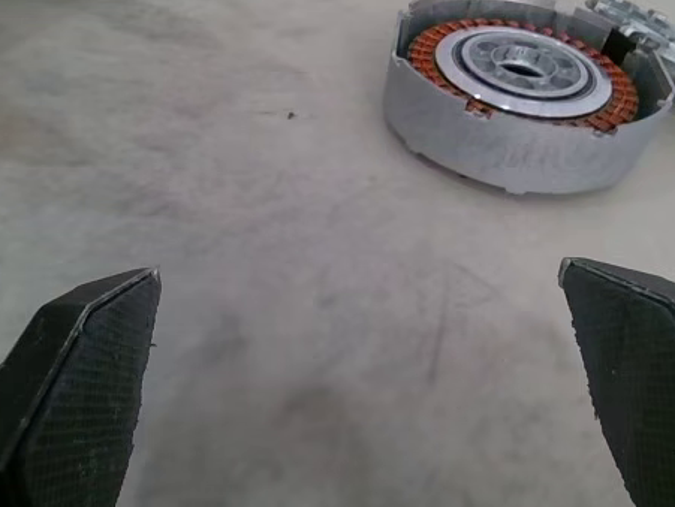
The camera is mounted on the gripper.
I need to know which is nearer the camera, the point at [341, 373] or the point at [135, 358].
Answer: the point at [135, 358]
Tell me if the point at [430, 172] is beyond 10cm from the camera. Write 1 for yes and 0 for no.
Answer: 1
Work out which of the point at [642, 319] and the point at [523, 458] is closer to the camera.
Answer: the point at [642, 319]
